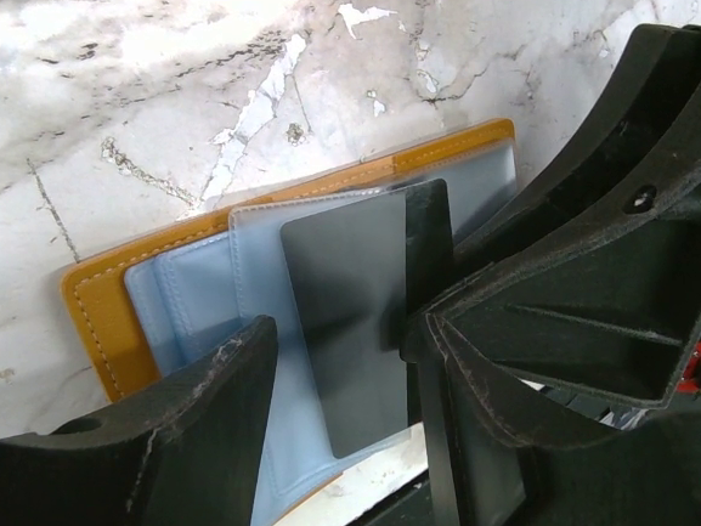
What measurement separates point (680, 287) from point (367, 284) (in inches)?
3.52

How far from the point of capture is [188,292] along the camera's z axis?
138mm

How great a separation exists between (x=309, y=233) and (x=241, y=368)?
55 millimetres

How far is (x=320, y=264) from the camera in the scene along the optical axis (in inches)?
6.11

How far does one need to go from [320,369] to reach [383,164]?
6.8 cm

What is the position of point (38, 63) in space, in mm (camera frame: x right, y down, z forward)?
(-67, -43, 114)

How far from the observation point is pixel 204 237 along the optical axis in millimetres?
141

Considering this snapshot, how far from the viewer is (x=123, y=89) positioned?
12.5 cm

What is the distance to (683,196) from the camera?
0.12 metres

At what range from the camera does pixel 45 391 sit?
0.13m

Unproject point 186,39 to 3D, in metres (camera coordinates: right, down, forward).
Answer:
(-0.040, -0.055, 0.130)

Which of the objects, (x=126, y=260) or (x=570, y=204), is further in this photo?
(x=570, y=204)

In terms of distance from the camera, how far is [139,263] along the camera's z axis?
5.16 inches

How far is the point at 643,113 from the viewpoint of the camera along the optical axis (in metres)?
0.15

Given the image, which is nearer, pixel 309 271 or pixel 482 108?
pixel 309 271

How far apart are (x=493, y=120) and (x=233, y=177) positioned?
0.10 meters

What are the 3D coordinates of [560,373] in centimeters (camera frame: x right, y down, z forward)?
(6.6, 3.4, 16.1)

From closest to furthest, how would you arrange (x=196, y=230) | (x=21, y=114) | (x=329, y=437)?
(x=21, y=114)
(x=196, y=230)
(x=329, y=437)

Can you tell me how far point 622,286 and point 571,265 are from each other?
1.7 cm

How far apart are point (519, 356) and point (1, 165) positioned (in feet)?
0.48

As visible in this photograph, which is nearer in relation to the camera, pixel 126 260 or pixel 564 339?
pixel 126 260

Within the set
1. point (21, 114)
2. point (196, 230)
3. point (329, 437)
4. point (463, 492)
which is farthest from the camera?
point (329, 437)

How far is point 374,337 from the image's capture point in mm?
170
